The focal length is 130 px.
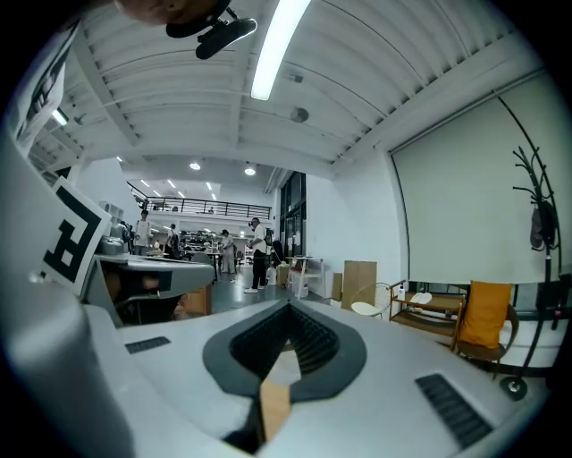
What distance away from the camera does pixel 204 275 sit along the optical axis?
0.433 feet

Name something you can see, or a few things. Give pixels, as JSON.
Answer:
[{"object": "orange chair", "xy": [484, 316]}]

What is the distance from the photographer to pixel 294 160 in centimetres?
226.4

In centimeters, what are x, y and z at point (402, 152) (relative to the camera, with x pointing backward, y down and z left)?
(-141.7, -115.3, -162.3)

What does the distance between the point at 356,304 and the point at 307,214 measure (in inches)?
102.71

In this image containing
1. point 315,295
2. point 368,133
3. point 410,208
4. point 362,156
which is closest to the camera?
point 410,208

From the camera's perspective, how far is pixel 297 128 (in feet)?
5.672

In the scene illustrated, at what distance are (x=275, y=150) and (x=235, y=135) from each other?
0.750 m

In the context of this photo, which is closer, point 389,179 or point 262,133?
point 389,179

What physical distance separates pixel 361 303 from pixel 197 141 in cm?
340.0

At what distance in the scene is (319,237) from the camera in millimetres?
3034

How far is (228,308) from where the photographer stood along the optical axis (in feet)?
5.655

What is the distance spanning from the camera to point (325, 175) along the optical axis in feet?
8.418

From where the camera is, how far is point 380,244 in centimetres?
161.7

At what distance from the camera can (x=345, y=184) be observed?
2309 mm

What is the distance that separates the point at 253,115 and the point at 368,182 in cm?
193.1

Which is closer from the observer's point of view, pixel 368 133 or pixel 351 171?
pixel 368 133

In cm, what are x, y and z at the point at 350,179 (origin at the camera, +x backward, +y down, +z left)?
(-218.0, -95.5, -109.6)
